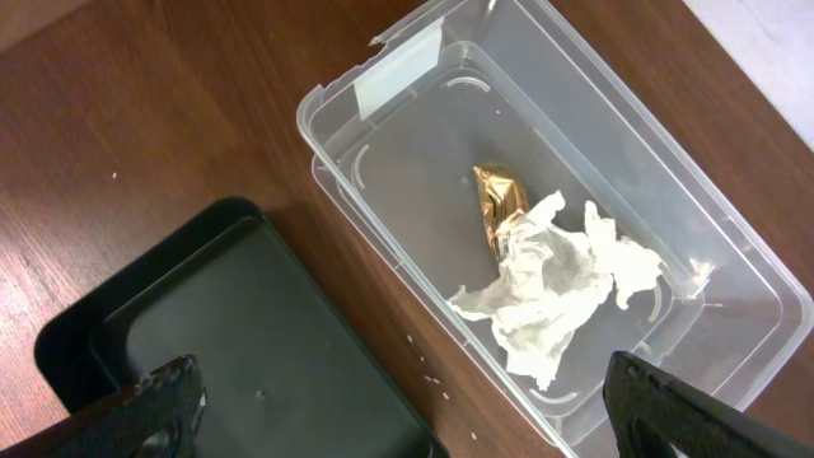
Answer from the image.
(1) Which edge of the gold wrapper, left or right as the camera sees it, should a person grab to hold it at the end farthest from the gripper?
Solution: Right
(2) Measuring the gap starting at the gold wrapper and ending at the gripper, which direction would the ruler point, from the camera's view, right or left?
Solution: Left
